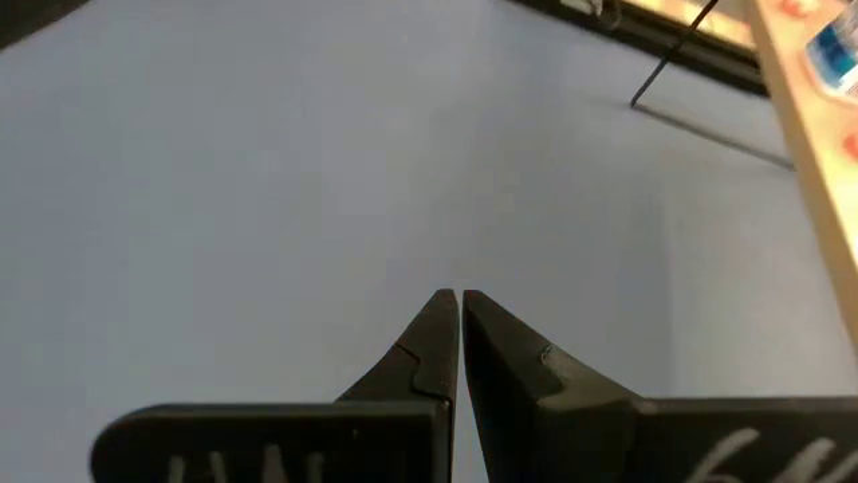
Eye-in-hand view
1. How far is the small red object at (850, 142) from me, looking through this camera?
23.1 cm
